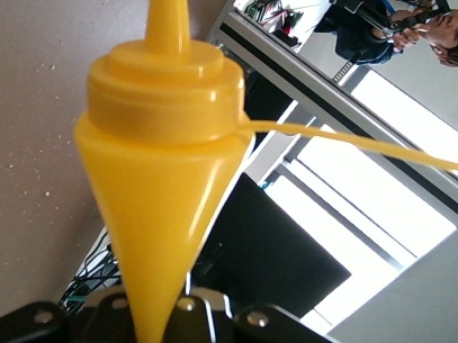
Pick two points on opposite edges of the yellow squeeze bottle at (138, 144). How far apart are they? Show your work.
Real size ≈ 4.0 cm
Endpoints: (78, 121), (233, 182)
Apparent size = √((233 − 78)² + (182 − 121)²) = 167 px
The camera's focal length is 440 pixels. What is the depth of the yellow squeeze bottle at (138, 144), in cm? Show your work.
Distance from the camera = focal length × real size / apparent size = 440 × 4.0 / 167 = 10.5 cm
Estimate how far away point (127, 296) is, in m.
0.111
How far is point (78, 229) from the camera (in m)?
0.691
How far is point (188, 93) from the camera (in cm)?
9.8
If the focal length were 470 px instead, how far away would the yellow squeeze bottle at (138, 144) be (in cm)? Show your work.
Distance from the camera = focal length × real size / apparent size = 470 × 4.0 / 167 = 11.3 cm
